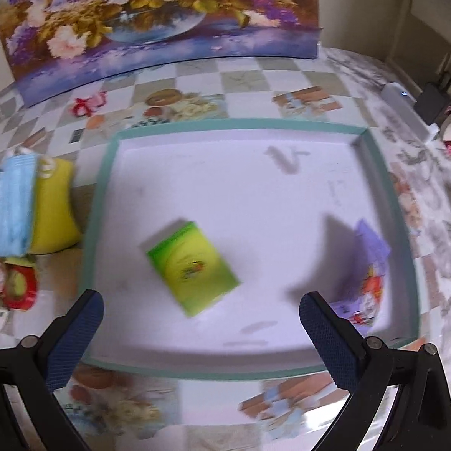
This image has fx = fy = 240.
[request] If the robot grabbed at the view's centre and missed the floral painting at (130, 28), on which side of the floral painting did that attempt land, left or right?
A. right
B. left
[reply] A
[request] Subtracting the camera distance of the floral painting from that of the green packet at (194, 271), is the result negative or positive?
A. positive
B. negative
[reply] B
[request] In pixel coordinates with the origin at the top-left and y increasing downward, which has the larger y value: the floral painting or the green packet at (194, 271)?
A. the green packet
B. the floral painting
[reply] A
